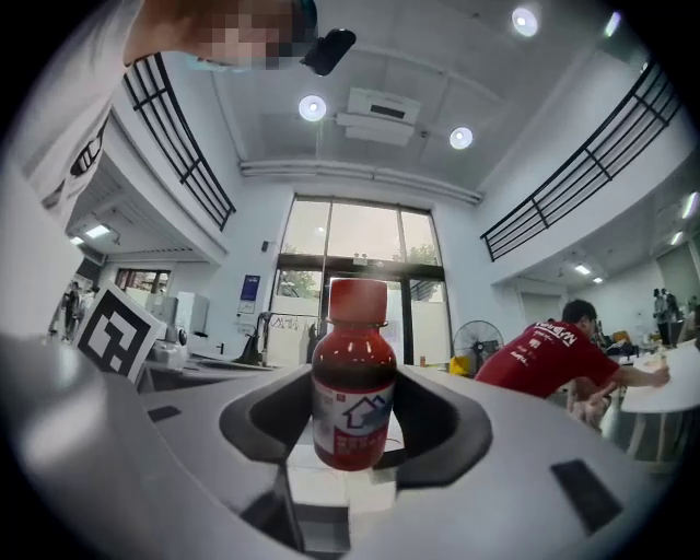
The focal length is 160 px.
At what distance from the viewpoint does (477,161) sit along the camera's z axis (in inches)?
128.88

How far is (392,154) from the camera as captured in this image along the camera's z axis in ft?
11.86

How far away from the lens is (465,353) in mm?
2583

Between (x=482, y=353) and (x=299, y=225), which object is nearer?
(x=482, y=353)

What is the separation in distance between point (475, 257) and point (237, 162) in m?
5.97

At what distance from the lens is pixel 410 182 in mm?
3483

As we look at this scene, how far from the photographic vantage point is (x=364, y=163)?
3.84 metres

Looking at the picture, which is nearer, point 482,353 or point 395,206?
point 482,353

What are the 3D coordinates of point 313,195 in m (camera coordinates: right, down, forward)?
(-0.980, -2.184, 3.687)

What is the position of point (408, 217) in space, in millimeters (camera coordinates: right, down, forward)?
(1411, -1735, 3953)

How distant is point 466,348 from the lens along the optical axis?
8.468 ft

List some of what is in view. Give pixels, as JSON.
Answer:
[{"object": "small bottle", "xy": [353, 376]}]

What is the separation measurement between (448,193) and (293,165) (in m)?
3.85

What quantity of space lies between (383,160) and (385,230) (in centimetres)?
207.8

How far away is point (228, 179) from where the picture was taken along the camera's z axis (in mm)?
2620

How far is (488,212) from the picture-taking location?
3.39 metres

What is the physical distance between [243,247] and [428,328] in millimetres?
3930

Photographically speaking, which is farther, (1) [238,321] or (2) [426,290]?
(2) [426,290]
